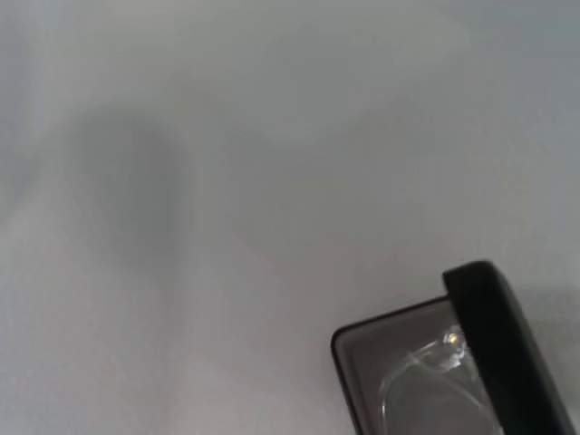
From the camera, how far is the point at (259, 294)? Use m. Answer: 0.265 m
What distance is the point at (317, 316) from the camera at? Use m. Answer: 0.260 m
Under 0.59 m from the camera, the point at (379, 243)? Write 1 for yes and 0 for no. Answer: 1
